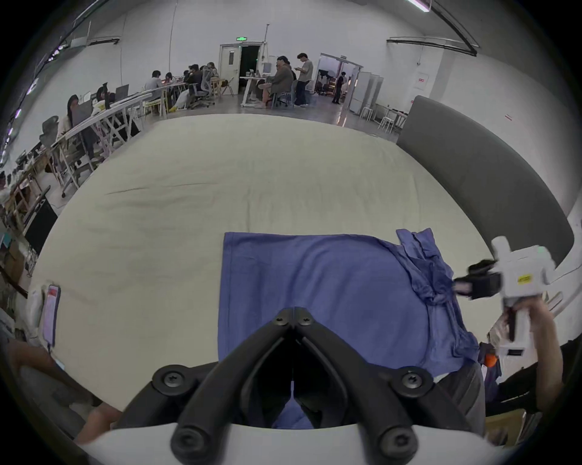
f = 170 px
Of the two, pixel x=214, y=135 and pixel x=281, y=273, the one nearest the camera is pixel x=281, y=273.
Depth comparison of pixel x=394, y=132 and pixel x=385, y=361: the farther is pixel x=394, y=132.
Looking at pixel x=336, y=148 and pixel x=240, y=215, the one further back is pixel x=336, y=148.
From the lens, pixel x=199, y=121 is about 0.842 m away.
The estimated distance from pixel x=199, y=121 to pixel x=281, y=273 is 1.100 m.
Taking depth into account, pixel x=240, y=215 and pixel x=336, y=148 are 0.638 m apart.
